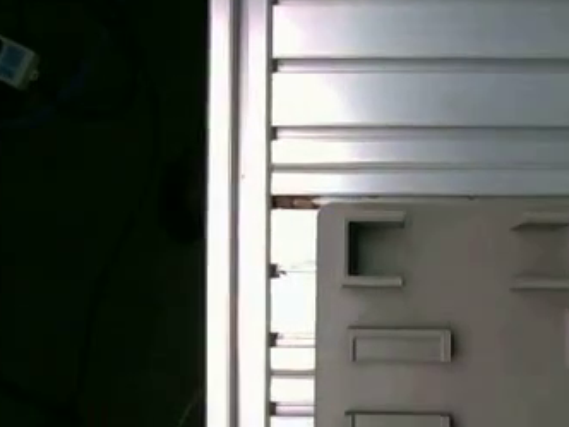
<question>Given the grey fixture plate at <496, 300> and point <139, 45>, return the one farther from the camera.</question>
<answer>point <139, 45></answer>
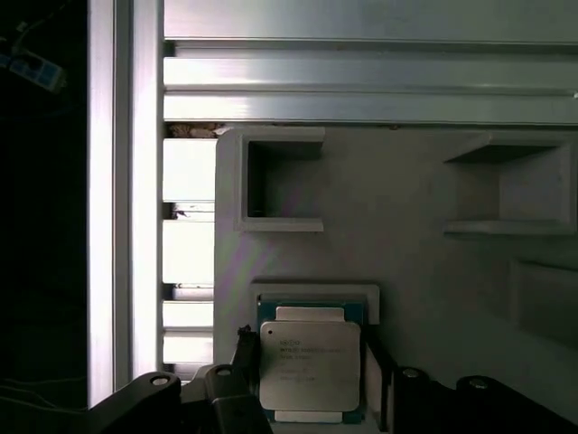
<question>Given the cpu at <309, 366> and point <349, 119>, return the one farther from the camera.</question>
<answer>point <349, 119></answer>
